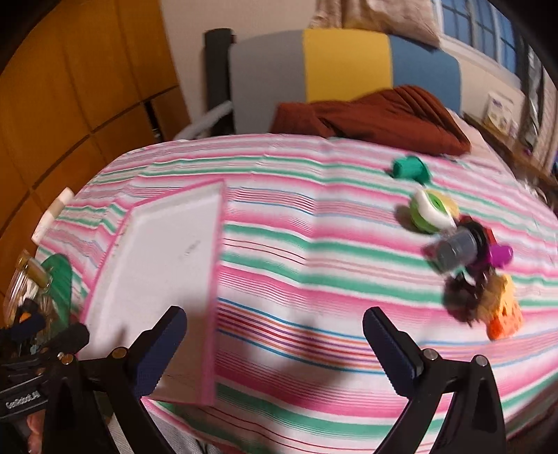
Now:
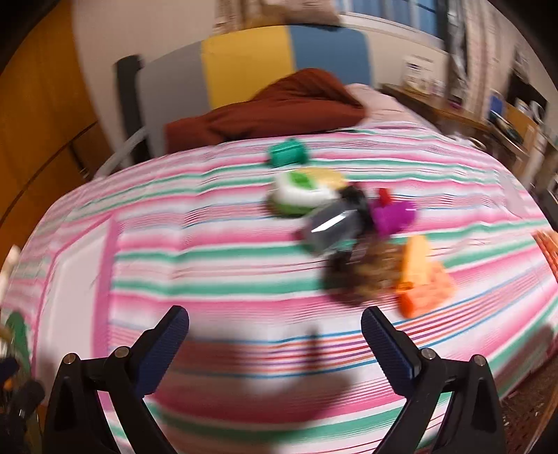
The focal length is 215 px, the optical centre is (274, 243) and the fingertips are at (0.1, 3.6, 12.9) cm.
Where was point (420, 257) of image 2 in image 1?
[508, 293]
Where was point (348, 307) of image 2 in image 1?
[462, 323]
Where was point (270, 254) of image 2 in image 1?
[407, 263]
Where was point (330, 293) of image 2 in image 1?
[452, 309]
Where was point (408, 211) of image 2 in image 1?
[508, 253]
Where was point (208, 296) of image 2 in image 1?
[352, 292]
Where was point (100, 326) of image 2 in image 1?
[212, 299]
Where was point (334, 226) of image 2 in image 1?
[462, 252]
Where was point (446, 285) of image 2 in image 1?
[518, 320]
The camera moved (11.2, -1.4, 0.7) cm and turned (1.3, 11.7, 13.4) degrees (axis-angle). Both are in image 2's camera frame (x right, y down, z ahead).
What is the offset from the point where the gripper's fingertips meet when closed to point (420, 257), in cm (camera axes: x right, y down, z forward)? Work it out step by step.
Match in image 1: (508, 293)
Lens distortion: too large to triangulate
Depth by eye ≈ 17.6 cm
Right of the camera ≈ 14.5 cm
Down from the camera ≈ 1.4 cm
Offset = (right, down, depth) - fingertips = (14.5, 1.4, 17.6) - (0.1, 3.6, 12.9) = (14.4, -2.2, 4.7) cm
Would the fingertips close on that exact spot? no
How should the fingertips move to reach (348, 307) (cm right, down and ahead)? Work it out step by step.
Match in image 1: (462, 323)
Lens distortion: too large to triangulate
Depth by eye ≈ 18.0 cm
Right of the camera ≈ 6.7 cm
Down from the camera ≈ 5.8 cm
Offset = (right, down, depth) - fingertips = (6.7, 5.8, 18.0) - (0.1, 3.6, 12.9) = (6.6, 2.2, 5.1) cm
Would the fingertips close on that exact spot? no
